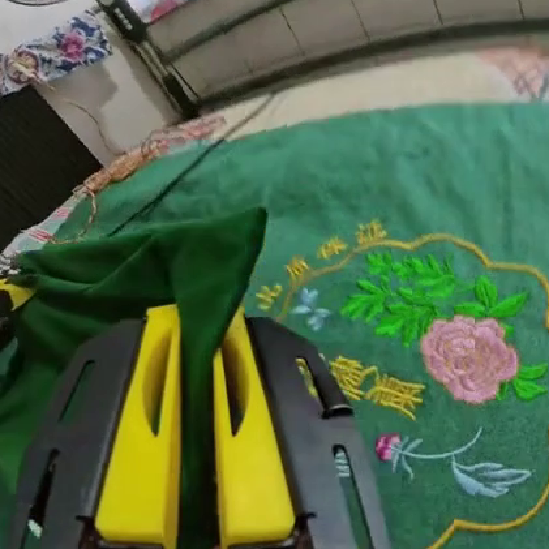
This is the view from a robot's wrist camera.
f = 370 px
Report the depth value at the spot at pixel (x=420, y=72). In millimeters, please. 758 mm
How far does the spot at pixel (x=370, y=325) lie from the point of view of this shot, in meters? 0.370 m
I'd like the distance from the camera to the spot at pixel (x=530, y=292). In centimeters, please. 31.1 cm
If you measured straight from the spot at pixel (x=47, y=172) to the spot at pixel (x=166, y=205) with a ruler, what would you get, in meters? 0.995 m
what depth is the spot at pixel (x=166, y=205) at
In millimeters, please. 820 mm
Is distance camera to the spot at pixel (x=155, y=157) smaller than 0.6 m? No
